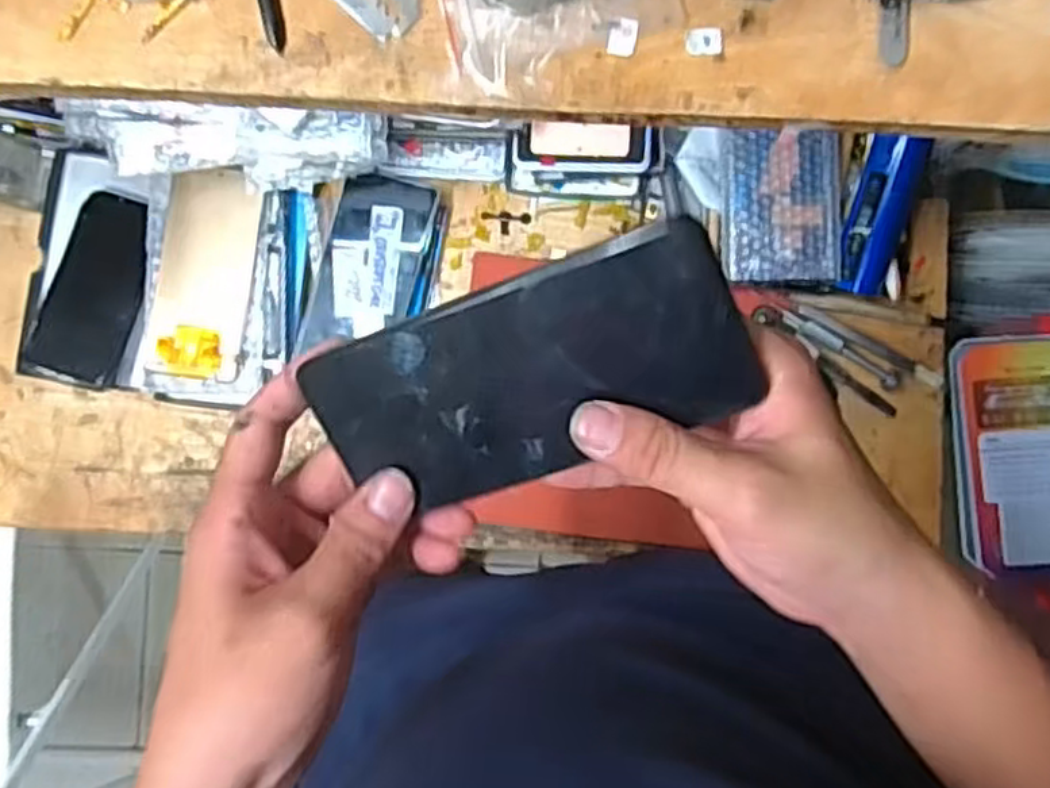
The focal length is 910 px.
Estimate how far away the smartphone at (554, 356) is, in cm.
33.1
